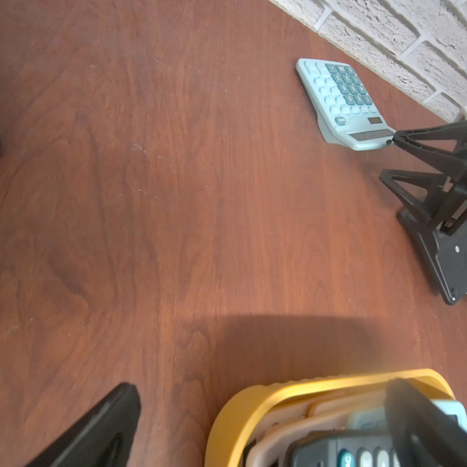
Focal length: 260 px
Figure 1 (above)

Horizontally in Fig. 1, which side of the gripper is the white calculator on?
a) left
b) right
b
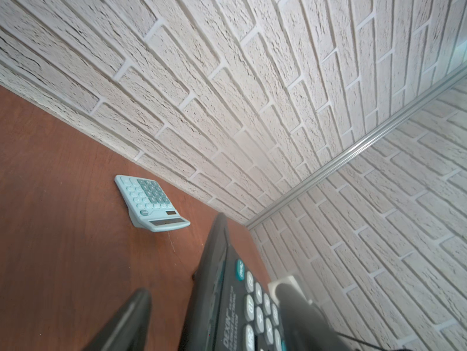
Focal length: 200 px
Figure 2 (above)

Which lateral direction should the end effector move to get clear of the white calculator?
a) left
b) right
b
